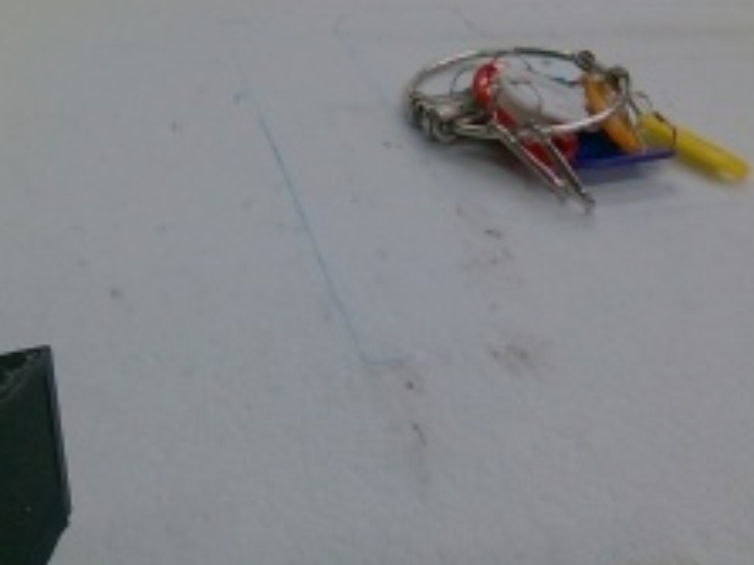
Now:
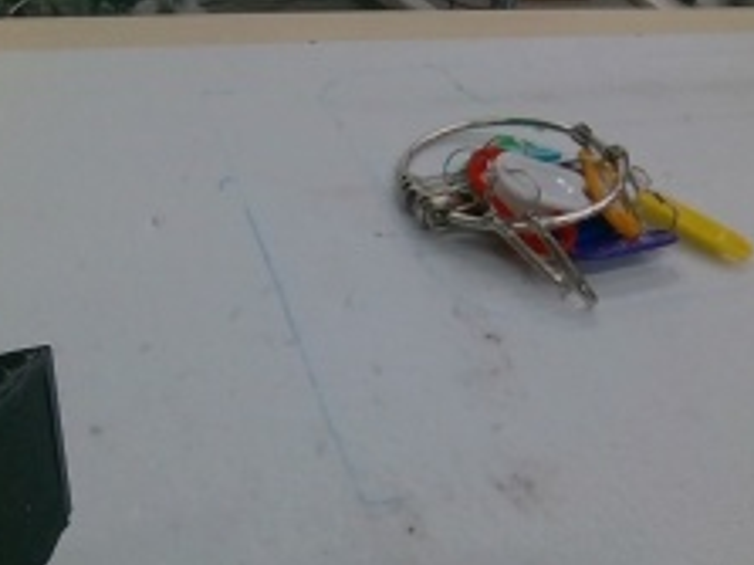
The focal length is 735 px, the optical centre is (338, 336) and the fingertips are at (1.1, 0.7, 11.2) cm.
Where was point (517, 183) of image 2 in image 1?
[520, 93]
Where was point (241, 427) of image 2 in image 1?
[252, 297]
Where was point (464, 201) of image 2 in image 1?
[470, 114]
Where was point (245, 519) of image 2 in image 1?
[253, 373]
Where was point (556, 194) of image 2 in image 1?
[558, 106]
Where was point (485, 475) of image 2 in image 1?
[482, 344]
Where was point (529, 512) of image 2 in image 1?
[522, 376]
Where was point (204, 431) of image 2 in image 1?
[217, 298]
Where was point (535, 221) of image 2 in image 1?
[537, 129]
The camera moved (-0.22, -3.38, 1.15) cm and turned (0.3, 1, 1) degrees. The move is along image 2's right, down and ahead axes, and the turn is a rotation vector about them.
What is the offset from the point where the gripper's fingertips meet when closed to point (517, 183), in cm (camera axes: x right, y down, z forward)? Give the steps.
Same point in image 1: (520, 93)
Lens distortion: small
Without the rotation = (520, 93) rotated by (-0.3, -1, -1) degrees = (502, 95)
Parallax in y = 95 - 183 = -88 px
Pixels from centre = 95 - 336 = -241 px
Depth = (focal length · move down - pixels from centre · move ahead) / parallax = (735 · (-3.38) - (-241) · 1.15) / (-88) = (-2484.3 - (-277.15)) / (-88) = -2207.15 / (-88) = 25.1 cm
Right of the camera = (x - centre x) · depth / focal length = (517 - 338) · 25.1 / 735 = 6.1 cm
Down from the camera = (y - centre y) · depth / focal length = (183 - 336) · 25.1 / 735 = -5.2 cm
Offset = (right, down, depth) - fingertips = (6.1, -5.2, 25.1) - (1.1, 0.7, 11.2) = (5.0, -5.9, 13.9) cm
Between the fingers? no
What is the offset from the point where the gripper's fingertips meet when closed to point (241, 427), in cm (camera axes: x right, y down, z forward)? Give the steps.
Same point in image 1: (252, 297)
Lens distortion: small
Without the rotation = (252, 297) rotated by (-0.3, -1, -1) degrees = (238, 302)
Parallax in y = 302 - 427 = -125 px
Pixels from centre = 302 - 336 = -34 px
Depth = (focal length · move down - pixels from centre · move ahead) / parallax = (735 · (-3.38) - (-34) · 1.15) / (-125) = (-2484.3 - (-39.1)) / (-125) = -2445.2 / (-125) = 19.6 cm
Right of the camera = (x - centre x) · depth / focal length = (241 - 338) · 19.6 / 735 = -2.6 cm
Down from the camera = (y - centre y) · depth / focal length = (427 - 336) · 19.6 / 735 = 2.4 cm
Offset = (right, down, depth) - fingertips = (-2.6, 2.4, 19.6) - (1.1, 0.7, 11.2) = (-3.7, 1.7, 8.4) cm
Between the fingers? no
